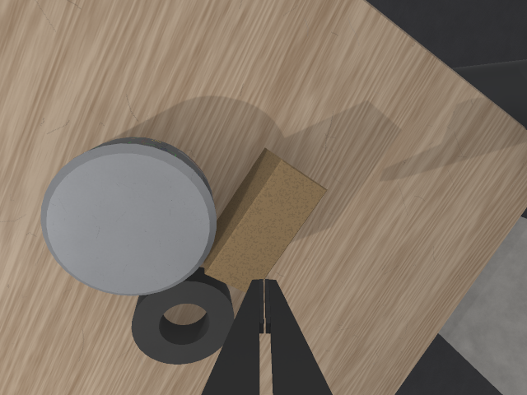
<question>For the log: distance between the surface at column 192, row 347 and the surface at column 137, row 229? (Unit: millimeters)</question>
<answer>99 mm</answer>
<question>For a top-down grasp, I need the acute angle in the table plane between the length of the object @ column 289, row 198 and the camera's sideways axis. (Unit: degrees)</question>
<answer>55 degrees</answer>
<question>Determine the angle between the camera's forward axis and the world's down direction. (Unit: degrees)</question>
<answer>22 degrees</answer>
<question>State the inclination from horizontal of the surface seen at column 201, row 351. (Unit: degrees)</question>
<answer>0 degrees</answer>
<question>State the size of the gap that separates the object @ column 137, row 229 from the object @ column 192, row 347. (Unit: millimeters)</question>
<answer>4 mm</answer>
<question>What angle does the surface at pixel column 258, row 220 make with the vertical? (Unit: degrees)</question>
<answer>90 degrees</answer>
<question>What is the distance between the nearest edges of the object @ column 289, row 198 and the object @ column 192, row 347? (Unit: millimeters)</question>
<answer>16 mm</answer>
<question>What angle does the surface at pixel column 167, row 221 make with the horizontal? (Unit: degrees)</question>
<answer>0 degrees</answer>
